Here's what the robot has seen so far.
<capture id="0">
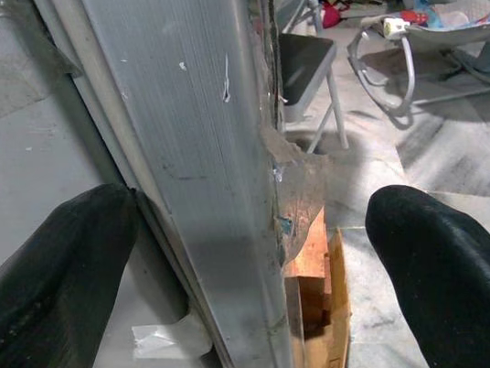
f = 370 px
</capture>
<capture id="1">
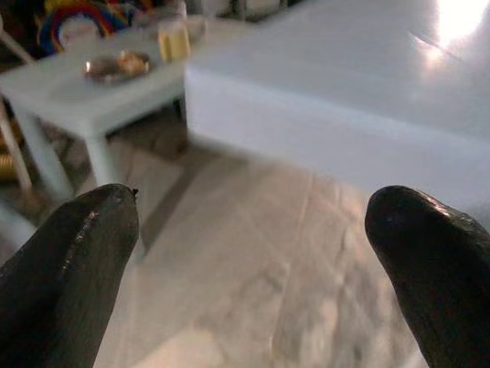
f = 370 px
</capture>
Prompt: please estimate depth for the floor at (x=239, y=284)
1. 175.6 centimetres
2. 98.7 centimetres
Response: 2.

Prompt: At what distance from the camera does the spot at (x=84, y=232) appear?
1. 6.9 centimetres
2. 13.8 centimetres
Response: 1.

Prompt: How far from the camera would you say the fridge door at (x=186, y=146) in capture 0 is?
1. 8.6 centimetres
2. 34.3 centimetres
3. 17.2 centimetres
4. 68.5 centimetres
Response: 1.

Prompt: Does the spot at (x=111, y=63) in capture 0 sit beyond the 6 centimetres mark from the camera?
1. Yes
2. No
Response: 1.

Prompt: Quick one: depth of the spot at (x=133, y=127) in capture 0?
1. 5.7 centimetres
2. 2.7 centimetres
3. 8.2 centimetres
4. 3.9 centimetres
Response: 3.

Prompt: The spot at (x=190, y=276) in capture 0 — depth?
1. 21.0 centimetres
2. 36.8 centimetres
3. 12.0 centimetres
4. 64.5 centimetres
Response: 3.

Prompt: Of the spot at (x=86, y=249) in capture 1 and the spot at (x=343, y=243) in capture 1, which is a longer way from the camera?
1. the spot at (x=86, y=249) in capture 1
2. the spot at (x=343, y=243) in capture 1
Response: 2.

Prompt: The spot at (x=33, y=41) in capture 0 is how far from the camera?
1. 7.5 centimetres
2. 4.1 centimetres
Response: 1.

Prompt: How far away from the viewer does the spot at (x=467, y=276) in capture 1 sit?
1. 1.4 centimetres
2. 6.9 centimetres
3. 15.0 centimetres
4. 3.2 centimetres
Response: 2.

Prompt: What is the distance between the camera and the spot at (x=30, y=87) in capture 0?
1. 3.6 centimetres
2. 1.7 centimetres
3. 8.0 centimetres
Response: 3.

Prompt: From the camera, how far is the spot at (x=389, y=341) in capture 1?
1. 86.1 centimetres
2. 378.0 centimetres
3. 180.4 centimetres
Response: 1.

